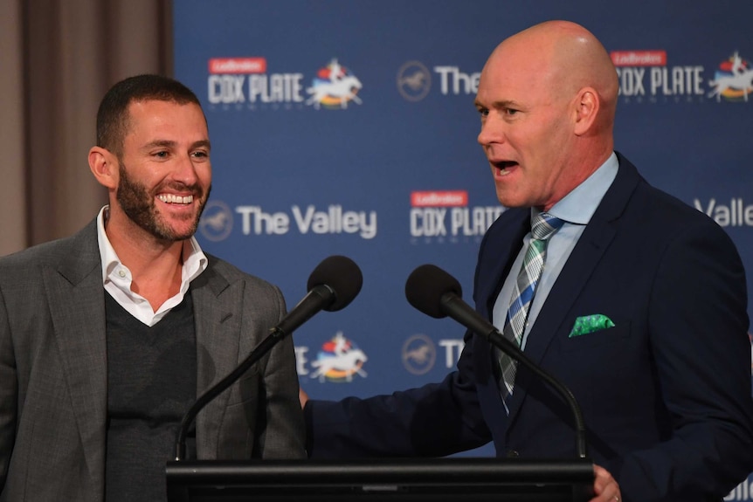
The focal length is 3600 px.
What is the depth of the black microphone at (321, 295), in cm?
435.9
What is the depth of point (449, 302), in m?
4.370
